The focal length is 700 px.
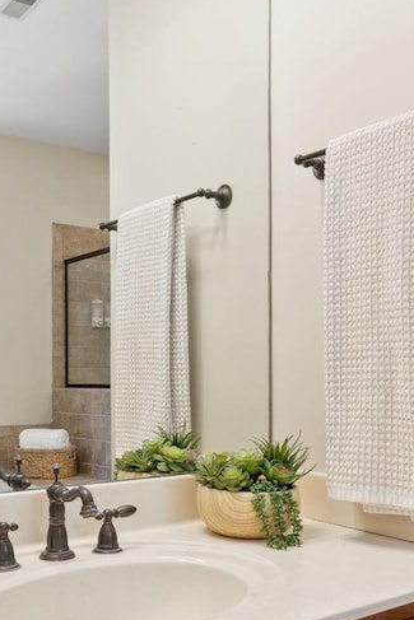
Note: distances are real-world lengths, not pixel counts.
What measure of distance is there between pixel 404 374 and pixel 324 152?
1.64 feet

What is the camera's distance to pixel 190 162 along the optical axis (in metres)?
1.67

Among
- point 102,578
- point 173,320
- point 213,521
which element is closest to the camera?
point 102,578

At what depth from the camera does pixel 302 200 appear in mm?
1617

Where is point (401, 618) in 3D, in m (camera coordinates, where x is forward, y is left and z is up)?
(1.03, -0.29, -0.46)

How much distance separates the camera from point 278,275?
167 centimetres

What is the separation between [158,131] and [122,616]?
1033 millimetres

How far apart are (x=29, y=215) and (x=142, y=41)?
20.8 inches

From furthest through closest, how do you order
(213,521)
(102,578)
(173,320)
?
(173,320) > (213,521) > (102,578)

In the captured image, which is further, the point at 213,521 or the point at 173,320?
the point at 173,320

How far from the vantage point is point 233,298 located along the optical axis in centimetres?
168

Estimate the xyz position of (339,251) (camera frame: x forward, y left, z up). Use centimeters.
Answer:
(139, -25, 11)

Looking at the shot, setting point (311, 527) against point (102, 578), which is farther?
point (311, 527)

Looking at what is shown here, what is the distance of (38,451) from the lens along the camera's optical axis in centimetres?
128

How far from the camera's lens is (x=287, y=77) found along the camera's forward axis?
1686 millimetres

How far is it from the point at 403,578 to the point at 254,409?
632 millimetres

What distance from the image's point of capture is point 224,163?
1695mm

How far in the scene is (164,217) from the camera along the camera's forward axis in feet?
5.23

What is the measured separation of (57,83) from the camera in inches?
55.3

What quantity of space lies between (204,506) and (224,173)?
785mm

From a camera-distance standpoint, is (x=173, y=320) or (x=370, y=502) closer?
(x=370, y=502)

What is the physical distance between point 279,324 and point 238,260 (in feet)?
0.59

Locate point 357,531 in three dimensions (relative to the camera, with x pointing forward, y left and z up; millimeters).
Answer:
(1391, -301, -447)
